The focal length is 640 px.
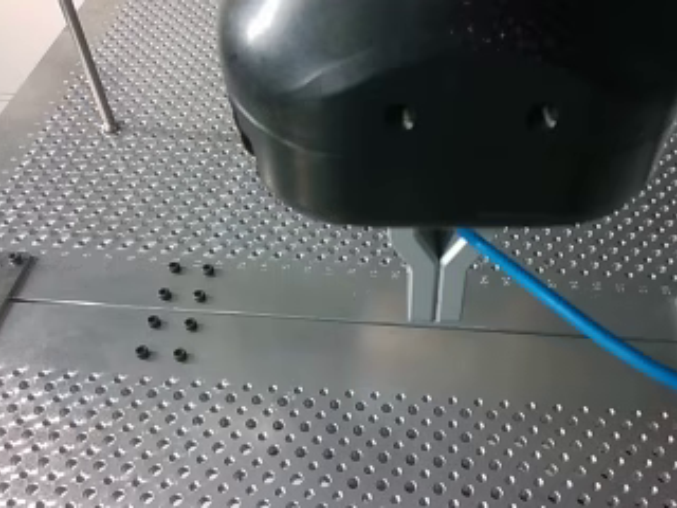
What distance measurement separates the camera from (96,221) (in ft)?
2.077

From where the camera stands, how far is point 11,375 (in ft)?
1.706

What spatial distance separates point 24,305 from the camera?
566 millimetres

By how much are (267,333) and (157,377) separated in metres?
0.091

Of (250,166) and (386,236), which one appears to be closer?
(386,236)

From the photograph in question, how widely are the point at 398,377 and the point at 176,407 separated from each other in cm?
17.1

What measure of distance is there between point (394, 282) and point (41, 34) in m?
1.542

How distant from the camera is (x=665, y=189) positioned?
2.093 ft

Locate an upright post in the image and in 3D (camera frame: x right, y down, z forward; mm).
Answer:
(92, 64), at (-245, -189, 672)

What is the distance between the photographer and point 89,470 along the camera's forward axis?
1.523 feet

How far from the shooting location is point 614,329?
52.6cm

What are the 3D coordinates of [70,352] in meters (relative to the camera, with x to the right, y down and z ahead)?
(-0.213, 0.079, 0.532)

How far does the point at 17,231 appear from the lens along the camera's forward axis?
2.058ft

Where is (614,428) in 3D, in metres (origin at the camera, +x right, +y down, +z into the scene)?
(0.207, 0.131, 0.465)

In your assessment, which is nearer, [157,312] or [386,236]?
[157,312]

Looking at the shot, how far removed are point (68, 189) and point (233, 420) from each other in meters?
0.320

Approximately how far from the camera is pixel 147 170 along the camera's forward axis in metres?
0.681

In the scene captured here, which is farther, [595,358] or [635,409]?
[595,358]
